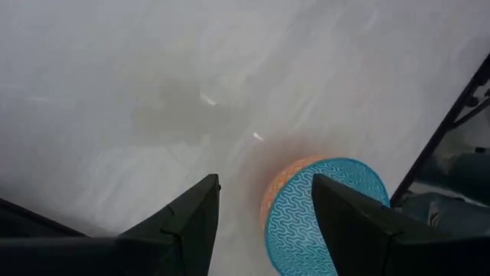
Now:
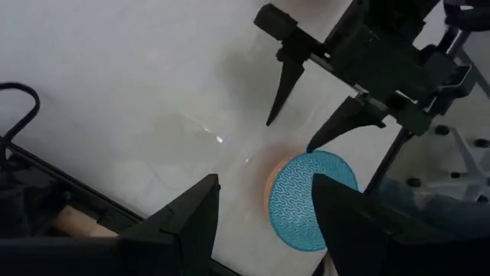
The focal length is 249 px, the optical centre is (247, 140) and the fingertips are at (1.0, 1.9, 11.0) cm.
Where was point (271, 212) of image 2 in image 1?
[270, 231]
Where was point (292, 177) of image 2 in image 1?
[300, 185]
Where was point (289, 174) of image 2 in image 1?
[295, 182]
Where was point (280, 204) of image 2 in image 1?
[283, 219]
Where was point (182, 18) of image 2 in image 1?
out of view
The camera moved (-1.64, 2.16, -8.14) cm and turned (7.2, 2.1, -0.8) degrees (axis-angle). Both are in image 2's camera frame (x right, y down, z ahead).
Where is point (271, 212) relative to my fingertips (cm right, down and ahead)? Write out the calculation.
Match in image 1: (270, 231)
Lens distortion: small
Corrected for the turn = (270, 231) rotated by (-7.2, -2.1, 0.8) degrees = (260, 268)
Shift in y = 268 - 212 = 56 px
Pixels from centre = 268 - 140 = 128 px
Depth = (focal length * move down - pixels from centre * move ahead) / shift = (249 * 2.16 - 128 * (-8.14)) / 56 = (537.84 - (-1041.92)) / 56 = 1579.76 / 56 = 28.2 cm
Right of the camera = (x - centre x) * depth / focal length = (271 - 247) * 28.2 / 249 = 2.7 cm
Down from the camera = (y - centre y) * depth / focal length = (212 - 140) * 28.2 / 249 = 8.2 cm
From the fingertips = (right, down, depth) - fingertips = (2.7, 8.2, 28.2) - (1.0, 1.9, 11.0) = (1.7, 6.3, 17.2) cm
Would the fingertips close on that exact spot? no
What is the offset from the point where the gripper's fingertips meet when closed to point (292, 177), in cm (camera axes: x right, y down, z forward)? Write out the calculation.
Match in image 1: (300, 185)
Lens distortion: small
Corrected for the turn = (300, 185) rotated by (-7.2, -2.1, 0.8) degrees = (291, 218)
Shift in y = 218 - 177 = 41 px
Pixels from centre = 218 - 140 = 78 px
Depth = (focal length * move down - pixels from centre * move ahead) / shift = (249 * 2.16 - 78 * (-8.14)) / 41 = (537.84 - (-634.92)) / 41 = 1172.76 / 41 = 28.6 cm
Right of the camera ~ 5.3 cm
Down from the camera ~ 4.3 cm
From the fingertips = (right, down, depth) - fingertips = (5.3, 4.3, 28.6) - (1.0, 1.9, 11.0) = (4.3, 2.4, 17.6) cm
Would the fingertips close on that exact spot? no
